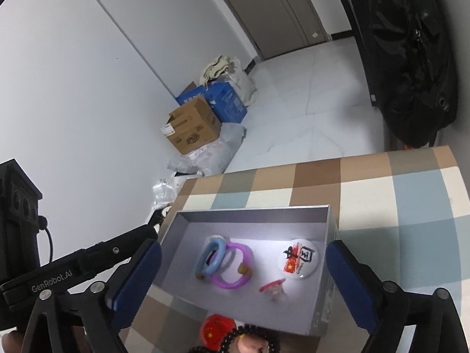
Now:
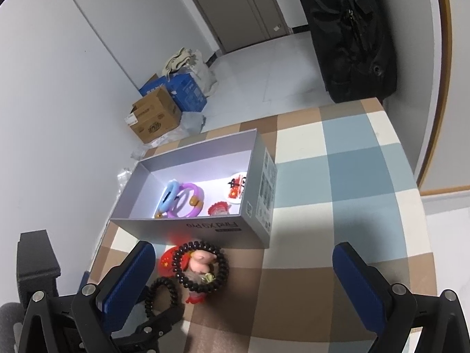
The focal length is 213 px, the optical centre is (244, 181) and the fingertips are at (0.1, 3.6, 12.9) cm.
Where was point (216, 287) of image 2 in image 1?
out of view
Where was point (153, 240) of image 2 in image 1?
[194, 303]
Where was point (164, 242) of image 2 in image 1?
[207, 309]
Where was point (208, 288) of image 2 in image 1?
out of view
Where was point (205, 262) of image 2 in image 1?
[255, 347]
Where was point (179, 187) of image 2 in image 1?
[225, 247]
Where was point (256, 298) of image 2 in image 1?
out of view
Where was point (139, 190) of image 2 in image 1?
[177, 244]
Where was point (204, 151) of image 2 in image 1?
[259, 216]
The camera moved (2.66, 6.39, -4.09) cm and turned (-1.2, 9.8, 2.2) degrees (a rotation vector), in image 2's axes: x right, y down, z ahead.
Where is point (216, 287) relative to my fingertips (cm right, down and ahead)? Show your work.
Match in image 1: out of view, so can't triangulate
Depth: about 17.4 cm
Right of the camera: about -2.5 cm
Down from the camera: about 9.6 cm
From the fingertips = (right, down, depth) - fingertips = (-2.5, 9.6, 17.4) - (0.1, 3.6, 12.9) = (-2.6, 6.0, 4.5) cm
If I closed now, would that point be between the fingertips? no
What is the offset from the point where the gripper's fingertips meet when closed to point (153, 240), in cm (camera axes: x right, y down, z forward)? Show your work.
Match in image 1: (194, 303)
Lens distortion: too large to triangulate
Depth: about 24.0 cm
Right of the camera: about -11.3 cm
Down from the camera: about 7.3 cm
From the fingertips = (right, down, depth) - fingertips = (-11.3, 7.3, 24.0) - (0.1, 3.6, 12.9) = (-11.4, 3.7, 11.1) cm
If I closed now, would that point be between the fingertips? no
